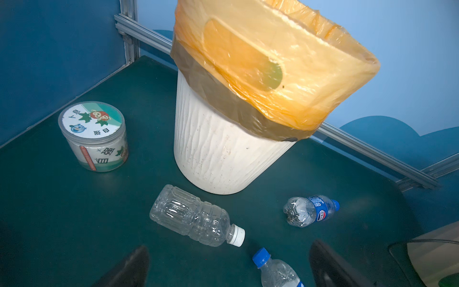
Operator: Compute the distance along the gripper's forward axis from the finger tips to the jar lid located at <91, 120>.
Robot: 18.0 cm
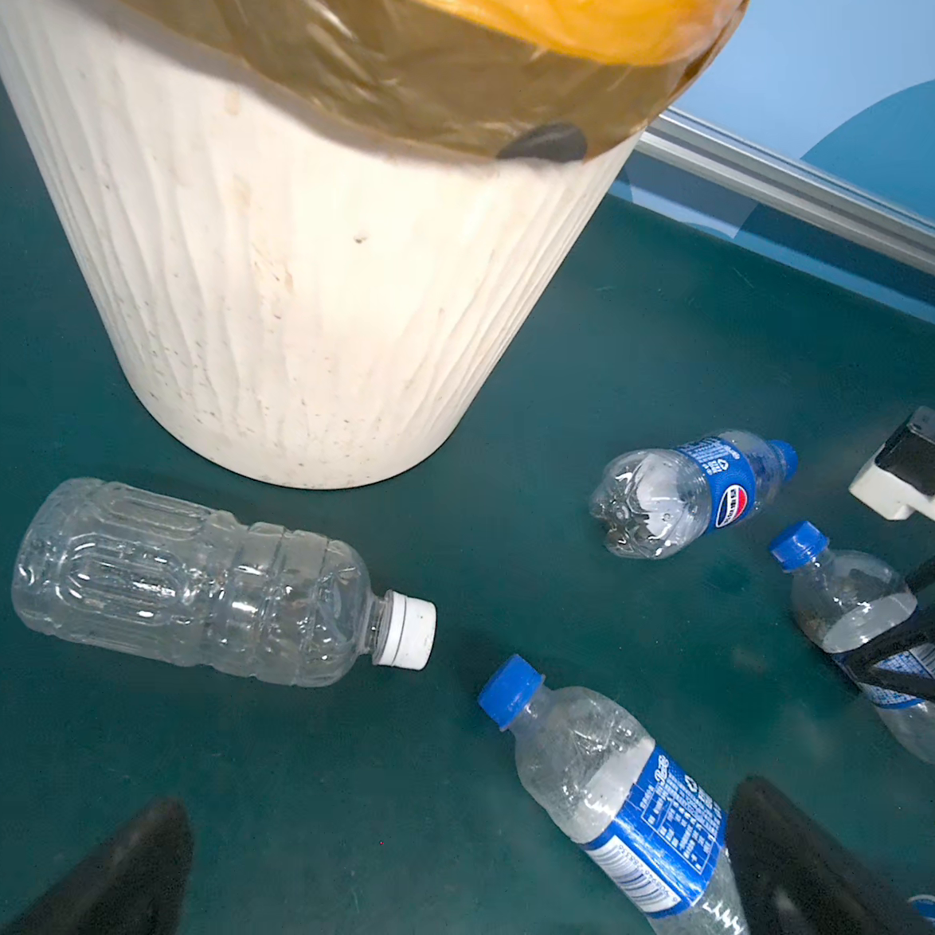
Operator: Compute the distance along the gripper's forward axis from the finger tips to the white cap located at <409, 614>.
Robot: 12.4 cm
